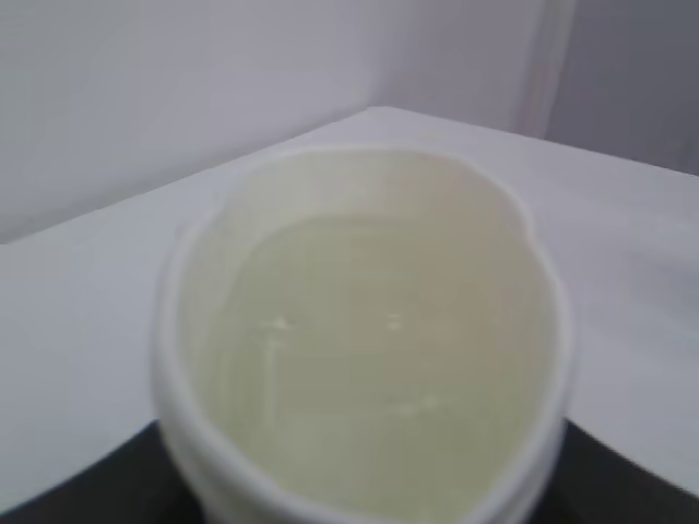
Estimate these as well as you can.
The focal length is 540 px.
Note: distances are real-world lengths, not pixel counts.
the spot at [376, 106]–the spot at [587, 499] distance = 67.5 centimetres
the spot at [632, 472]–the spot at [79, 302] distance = 28.5 centimetres
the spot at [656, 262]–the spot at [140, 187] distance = 38.8 centimetres
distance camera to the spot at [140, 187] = 42.7 centimetres
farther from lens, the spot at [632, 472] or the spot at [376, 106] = the spot at [376, 106]
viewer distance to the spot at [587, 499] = 6.5 centimetres
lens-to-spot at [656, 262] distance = 38.0 centimetres
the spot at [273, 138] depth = 54.3 centimetres
